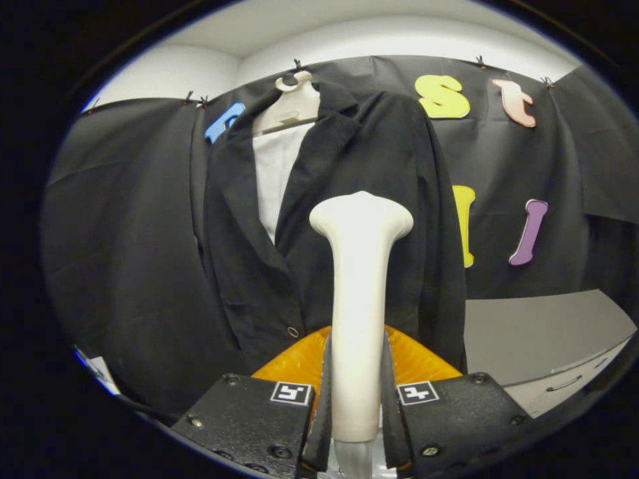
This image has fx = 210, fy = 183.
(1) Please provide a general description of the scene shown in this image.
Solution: A wide-angle view shows a dark garment hanging in front of black fabric, with several colourful letter-shaped pieces attached to the backdrop. In the foreground, a gripper with black and orange parts holds a smooth white object. A grey-topped cabinet stands at the right.
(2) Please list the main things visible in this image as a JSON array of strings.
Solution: ["black jacket", "white hanger", "black fabric backdrop", "colourful letter shapes", "white object held by gripper", "gripper jaws", "square black-and-white markers", "grey-topped cabinet"]
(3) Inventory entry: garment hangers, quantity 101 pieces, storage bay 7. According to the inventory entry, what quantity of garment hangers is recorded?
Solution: 101 pieces
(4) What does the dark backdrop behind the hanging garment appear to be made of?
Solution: The backdrop appears to be made of fabric.
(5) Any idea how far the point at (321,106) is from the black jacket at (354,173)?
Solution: 13.1 centimeters
